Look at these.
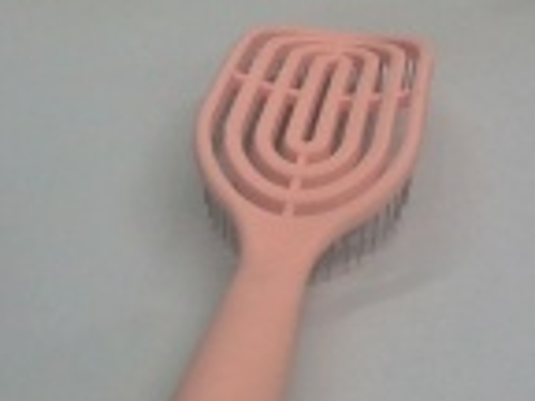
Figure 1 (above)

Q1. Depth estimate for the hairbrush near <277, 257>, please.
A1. It's about 22.7 centimeters away.

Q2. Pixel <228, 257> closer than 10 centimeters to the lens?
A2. no

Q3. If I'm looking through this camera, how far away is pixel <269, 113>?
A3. Depth: 26.3 centimeters.

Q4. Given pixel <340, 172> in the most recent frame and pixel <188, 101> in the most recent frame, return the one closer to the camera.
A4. I'd say pixel <340, 172> in the most recent frame.

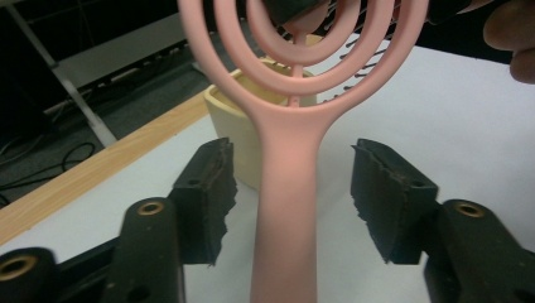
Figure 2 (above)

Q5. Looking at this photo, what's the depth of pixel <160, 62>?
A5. Roughly 205.5 centimeters.

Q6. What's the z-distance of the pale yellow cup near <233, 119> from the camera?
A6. Roughly 22.6 centimeters from the viewpoint.

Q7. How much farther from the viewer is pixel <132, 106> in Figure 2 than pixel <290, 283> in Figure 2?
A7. Roughly 160.2 centimeters.

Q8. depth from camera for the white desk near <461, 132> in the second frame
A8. Looks like 32.1 centimeters.

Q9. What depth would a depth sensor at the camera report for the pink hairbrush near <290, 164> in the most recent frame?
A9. 11.0 centimeters from the camera.

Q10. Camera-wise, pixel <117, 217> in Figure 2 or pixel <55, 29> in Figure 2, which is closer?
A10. Closer: pixel <117, 217> in Figure 2

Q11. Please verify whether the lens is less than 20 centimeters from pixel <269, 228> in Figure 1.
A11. no

